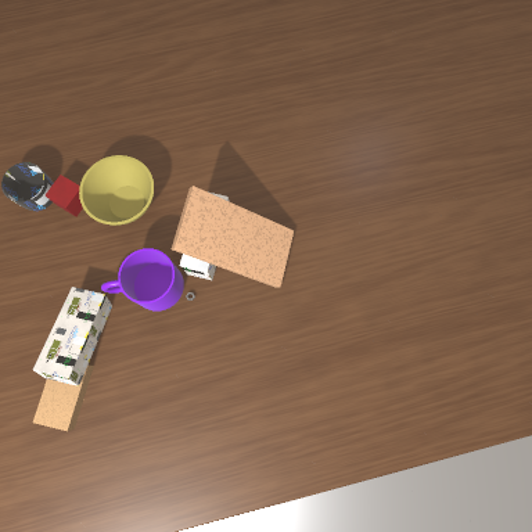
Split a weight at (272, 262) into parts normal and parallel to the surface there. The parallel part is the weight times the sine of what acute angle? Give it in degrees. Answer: 32°.
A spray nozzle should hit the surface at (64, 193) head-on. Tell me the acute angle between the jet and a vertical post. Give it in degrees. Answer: 1°.
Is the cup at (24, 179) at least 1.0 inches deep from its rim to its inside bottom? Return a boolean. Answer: True
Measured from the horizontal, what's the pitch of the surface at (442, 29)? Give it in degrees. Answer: 0°.
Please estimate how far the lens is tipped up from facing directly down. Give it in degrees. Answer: 14°.
